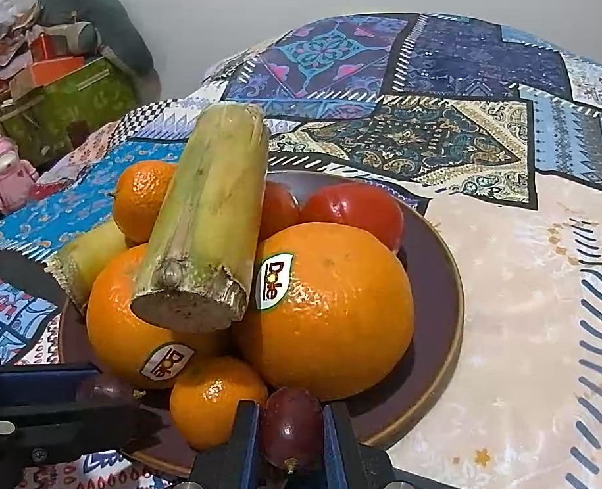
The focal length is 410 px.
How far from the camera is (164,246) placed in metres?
0.108

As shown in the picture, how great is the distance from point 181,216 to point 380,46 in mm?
457

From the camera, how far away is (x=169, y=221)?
0.117 m

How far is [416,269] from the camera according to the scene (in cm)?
19.3

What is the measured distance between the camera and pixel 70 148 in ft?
4.319

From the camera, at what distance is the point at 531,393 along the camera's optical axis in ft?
0.437

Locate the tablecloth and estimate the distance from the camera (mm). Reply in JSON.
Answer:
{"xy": [562, 309], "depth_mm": 155}

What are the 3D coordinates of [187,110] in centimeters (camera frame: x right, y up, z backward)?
(-14.5, 18.0, -50.3)

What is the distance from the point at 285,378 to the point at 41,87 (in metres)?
1.510

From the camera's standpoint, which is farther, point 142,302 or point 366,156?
point 366,156

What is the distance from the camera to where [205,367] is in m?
0.131

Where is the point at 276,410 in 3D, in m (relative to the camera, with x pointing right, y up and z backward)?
(-0.007, -0.048, -0.111)

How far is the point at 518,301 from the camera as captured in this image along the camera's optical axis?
6.58 inches

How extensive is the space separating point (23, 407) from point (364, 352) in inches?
4.31

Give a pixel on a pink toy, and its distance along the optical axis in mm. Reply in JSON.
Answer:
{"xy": [6, 174], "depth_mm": 797}

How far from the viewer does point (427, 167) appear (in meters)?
0.308

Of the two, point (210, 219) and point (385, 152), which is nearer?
point (210, 219)

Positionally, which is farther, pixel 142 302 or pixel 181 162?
pixel 181 162

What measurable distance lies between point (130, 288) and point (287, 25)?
140.0 centimetres
